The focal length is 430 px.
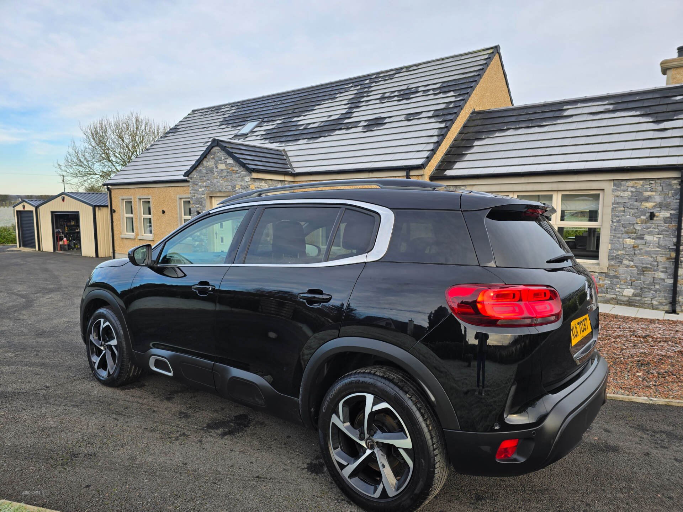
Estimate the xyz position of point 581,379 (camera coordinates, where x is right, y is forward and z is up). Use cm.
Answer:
(141, 253, -72)

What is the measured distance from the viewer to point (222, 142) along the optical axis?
39.5ft

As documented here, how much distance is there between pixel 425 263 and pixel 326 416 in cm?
112

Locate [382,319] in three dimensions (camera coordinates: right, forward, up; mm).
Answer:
(227, 2393, -352)

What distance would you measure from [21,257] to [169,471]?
21.5 meters

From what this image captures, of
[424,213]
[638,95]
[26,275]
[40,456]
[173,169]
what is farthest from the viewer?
[173,169]

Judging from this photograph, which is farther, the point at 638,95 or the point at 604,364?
the point at 638,95

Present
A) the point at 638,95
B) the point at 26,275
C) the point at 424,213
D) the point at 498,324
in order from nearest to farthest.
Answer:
the point at 498,324
the point at 424,213
the point at 638,95
the point at 26,275

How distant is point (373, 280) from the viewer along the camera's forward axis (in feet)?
8.18

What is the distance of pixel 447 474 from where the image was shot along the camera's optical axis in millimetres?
2344

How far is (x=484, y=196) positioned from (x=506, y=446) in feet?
4.46

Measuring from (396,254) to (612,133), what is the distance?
32.2 ft

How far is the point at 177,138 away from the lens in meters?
19.8

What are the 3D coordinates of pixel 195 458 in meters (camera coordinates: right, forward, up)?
(-1.03, 3.04, -1.42)

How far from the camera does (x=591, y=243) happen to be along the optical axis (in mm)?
9562

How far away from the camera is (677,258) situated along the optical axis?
8531mm

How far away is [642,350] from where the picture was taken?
232 inches

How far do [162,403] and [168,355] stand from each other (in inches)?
26.4

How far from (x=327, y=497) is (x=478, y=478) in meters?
1.03

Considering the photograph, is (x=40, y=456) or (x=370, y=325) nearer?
(x=370, y=325)

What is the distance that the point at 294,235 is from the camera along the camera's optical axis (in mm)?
3086

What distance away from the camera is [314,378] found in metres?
2.72

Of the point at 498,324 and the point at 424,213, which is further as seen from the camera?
the point at 424,213
